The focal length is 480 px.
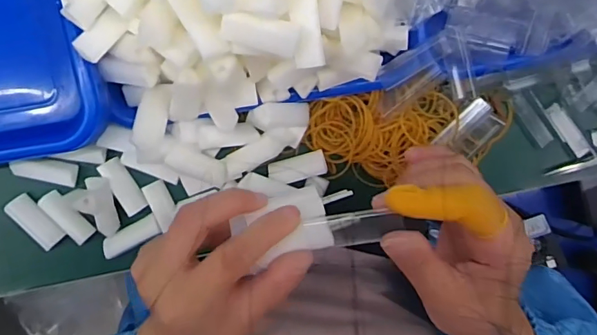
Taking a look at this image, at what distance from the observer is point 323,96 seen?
360mm

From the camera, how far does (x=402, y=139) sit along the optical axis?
0.382 m

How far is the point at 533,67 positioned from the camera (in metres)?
0.382

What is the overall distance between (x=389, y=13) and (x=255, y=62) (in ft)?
0.320

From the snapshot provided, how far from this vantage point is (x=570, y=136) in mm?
404

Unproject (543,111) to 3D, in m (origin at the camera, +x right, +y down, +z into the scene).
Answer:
(0.202, -0.046, 0.395)

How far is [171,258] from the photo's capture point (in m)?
0.252

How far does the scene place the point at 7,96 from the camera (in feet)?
1.088

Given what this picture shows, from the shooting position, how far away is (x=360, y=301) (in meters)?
0.404

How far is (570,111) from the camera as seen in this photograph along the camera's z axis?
15.81 inches

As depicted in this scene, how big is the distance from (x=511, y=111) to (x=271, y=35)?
0.233 meters

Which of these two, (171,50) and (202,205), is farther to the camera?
(171,50)

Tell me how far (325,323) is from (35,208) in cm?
24.1

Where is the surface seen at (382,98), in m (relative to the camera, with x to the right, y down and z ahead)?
(0.067, -0.055, 0.380)

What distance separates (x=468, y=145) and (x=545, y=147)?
7.3 cm

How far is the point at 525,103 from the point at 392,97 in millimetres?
115

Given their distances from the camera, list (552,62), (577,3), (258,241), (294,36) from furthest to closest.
1. (552,62)
2. (577,3)
3. (294,36)
4. (258,241)

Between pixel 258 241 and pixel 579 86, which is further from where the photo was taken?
pixel 579 86

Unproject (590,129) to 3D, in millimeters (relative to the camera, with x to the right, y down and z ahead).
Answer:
(251, -33, 412)

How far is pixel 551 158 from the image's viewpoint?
16.34 inches

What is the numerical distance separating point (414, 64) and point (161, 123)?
0.190m

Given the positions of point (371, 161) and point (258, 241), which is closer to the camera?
point (258, 241)

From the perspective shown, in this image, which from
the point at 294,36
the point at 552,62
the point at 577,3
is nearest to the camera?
the point at 294,36
